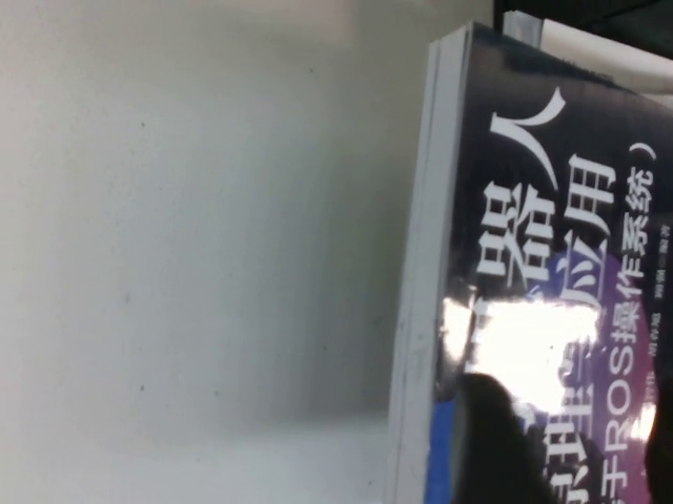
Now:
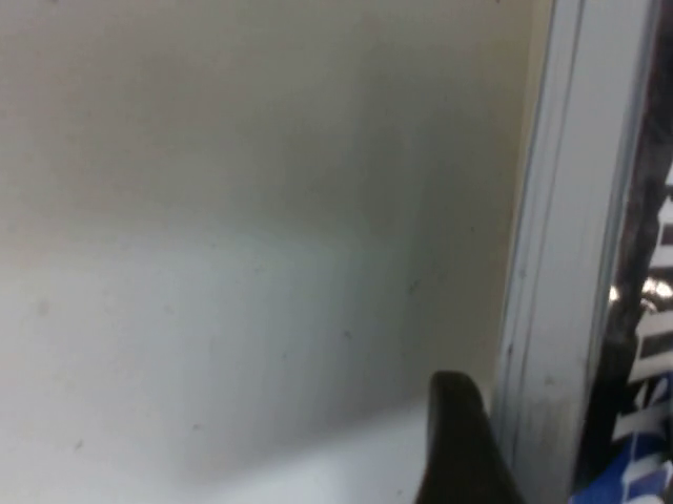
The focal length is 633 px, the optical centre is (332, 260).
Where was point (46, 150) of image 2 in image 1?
[117, 212]
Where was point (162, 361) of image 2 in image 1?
[175, 347]
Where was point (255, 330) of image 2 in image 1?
[238, 336]
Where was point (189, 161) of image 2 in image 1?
[201, 223]
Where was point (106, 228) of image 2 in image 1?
[147, 259]
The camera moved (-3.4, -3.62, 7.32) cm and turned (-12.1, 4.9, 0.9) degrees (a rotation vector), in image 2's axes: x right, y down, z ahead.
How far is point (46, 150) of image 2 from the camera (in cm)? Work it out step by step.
Same point in image 1: (117, 212)
Lens distortion: small
Corrected for the turn = (117, 212) rotated by (12.1, -4.9, -0.9) degrees = (43, 73)
Parallax in y = 73 − 150 = -77 px
Pixels from centre = 73 − 260 = -187 px
Depth = (focal length × move down − pixels from centre × move ahead) ÷ parallax = (633 × (-3.62) − (-187) × 7.32) ÷ (-77) = (-2291.46 − (-1368.84)) ÷ (-77) = -922.62 ÷ (-77) = 12.0 cm
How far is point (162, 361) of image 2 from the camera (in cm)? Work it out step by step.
Same point in image 1: (175, 347)
Lens distortion: small
Corrected for the turn = (175, 347) rotated by (12.1, -4.9, -0.9) degrees = (118, 216)
Parallax in y = 216 − 361 = -145 px
Pixels from centre = 216 − 260 = -44 px
Depth = (focal length × move down − pixels from centre × move ahead) ÷ parallax = (633 × (-3.62) − (-44) × 7.32) ÷ (-145) = (-2291.46 − (-322.08)) ÷ (-145) = -1969.38 ÷ (-145) = 13.6 cm
